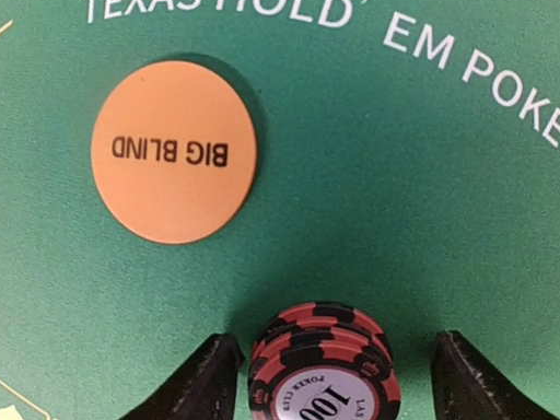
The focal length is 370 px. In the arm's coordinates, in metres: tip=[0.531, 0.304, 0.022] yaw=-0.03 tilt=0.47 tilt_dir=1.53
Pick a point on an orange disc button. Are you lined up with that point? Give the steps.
Orange disc button: at (173, 139)
Spot straight below the gripper: (334, 354)
Gap right in the picture ~ -0.042 m
Gap up in the picture ~ 0.060 m
Picture right, in the arm's axes = (cos(yaw), sin(yaw)) = (cos(-0.03), sin(-0.03)) = (1.000, -0.030)
Picture up, in the arm's axes = (-sin(yaw), cos(yaw)) = (0.030, 1.000)
Move = gap right * picture right + gap up * picture up = -0.042 * (1.000, -0.030) + 0.060 * (0.030, 1.000) = (-0.040, 0.061) m
New position = tip + move = (0.531, 0.304) + (-0.040, 0.061) = (0.491, 0.365) m
Length of the move = sqrt((-0.040)**2 + 0.061**2) = 0.073 m
Lined up (within 0.02 m)? 0.073 >= 0.02, so no
